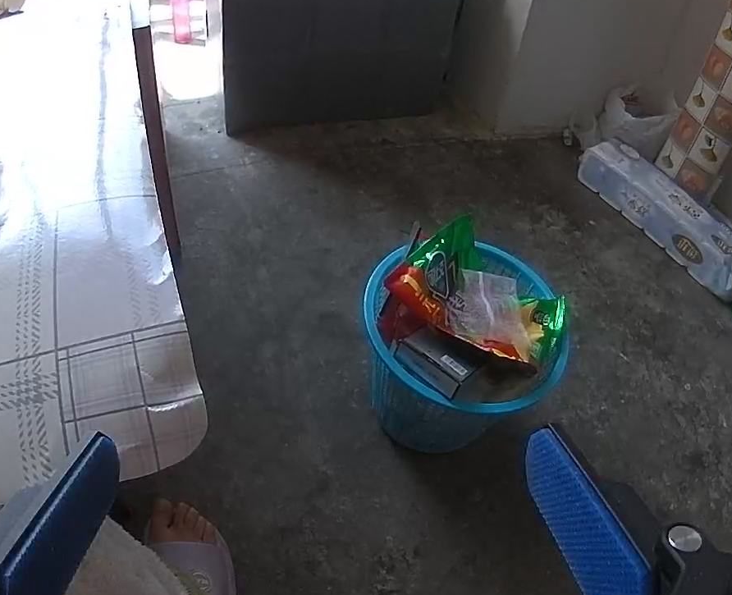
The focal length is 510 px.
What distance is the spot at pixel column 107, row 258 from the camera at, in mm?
218
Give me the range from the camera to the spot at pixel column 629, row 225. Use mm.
1131
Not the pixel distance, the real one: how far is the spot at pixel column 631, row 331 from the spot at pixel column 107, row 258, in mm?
949
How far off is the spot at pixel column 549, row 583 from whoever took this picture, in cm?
59
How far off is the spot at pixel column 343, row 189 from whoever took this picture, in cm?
104
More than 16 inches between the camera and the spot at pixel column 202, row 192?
yes
